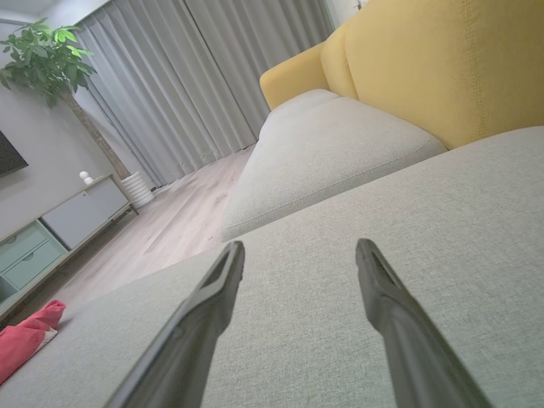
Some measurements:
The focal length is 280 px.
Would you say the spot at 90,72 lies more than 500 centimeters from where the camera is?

No.

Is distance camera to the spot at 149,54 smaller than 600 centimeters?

Yes.

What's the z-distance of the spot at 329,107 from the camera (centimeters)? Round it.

About 128 centimeters.

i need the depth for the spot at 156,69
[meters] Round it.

About 3.60 meters.

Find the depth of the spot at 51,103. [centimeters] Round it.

About 300 centimeters.

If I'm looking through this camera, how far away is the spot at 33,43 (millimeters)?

About 2743 millimeters.

